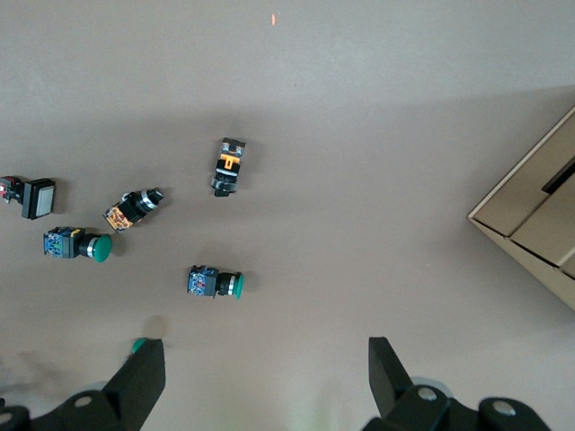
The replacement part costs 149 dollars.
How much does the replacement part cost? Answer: The replacement part costs 149 dollars.
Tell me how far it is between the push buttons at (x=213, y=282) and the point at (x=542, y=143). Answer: The Euclidean distance from the push buttons at (x=213, y=282) to the point at (x=542, y=143) measures 505 mm.
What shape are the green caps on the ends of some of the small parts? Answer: Round
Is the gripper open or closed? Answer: The gripper is open.
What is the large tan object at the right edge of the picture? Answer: A box
